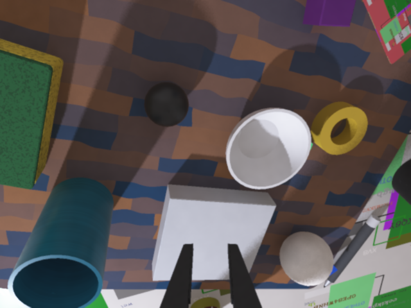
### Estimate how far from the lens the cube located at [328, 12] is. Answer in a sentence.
Seen from the camera, the cube located at [328, 12] lies at a depth of 0.236 meters.

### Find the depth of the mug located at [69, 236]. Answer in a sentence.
From where the picture was taken, the mug located at [69, 236] is about 0.217 meters away.

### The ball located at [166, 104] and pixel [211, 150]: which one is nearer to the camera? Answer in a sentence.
In the depth comparison of the ball located at [166, 104] and pixel [211, 150], the closer one is the ball located at [166, 104].

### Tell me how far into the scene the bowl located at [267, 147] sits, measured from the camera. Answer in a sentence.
The camera is separated from the bowl located at [267, 147] by 0.316 meters.

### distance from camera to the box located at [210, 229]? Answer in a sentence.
The z-distance from the camera to the box located at [210, 229] is 0.322 meters.

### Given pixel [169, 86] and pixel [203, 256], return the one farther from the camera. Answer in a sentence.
Given pixel [169, 86] and pixel [203, 256], the farther one from the lens is pixel [203, 256].

